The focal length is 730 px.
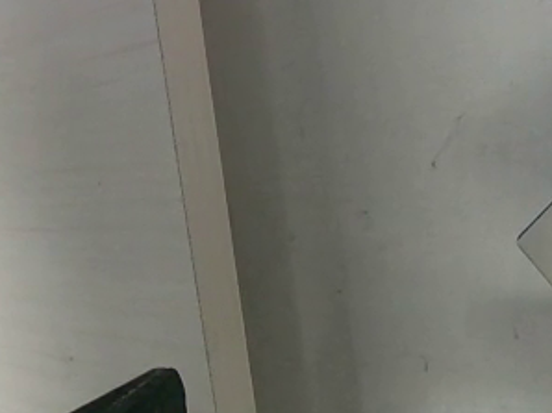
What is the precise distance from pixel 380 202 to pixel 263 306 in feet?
0.254

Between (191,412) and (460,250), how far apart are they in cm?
9.9

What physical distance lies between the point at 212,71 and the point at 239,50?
18mm

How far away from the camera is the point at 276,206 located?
0.930 ft

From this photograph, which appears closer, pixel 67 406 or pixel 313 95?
pixel 313 95

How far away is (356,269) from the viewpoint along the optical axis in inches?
10.18

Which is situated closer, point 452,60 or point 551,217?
point 551,217

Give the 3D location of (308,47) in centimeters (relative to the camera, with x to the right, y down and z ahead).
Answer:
(1.2, -5.5, 26.0)

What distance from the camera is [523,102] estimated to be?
203 millimetres

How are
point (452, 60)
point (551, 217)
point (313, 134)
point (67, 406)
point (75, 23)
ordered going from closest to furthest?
point (551, 217)
point (452, 60)
point (75, 23)
point (313, 134)
point (67, 406)

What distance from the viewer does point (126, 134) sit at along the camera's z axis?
232 mm

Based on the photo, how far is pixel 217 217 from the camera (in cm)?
22.6

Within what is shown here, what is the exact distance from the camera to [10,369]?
0.323 meters

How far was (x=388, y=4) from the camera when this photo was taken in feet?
0.765

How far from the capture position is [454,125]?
0.221m

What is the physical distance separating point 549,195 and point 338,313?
0.320 ft

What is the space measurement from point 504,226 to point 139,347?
0.410ft

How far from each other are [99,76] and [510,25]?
0.124 metres

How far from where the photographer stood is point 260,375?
307 millimetres

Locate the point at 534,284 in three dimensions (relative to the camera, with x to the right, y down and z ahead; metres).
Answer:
(0.076, 0.023, 0.208)

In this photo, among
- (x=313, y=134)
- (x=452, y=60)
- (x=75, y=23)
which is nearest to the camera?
(x=452, y=60)

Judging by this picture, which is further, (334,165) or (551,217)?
(334,165)

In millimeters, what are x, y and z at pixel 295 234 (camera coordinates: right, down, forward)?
(8, 11, 279)
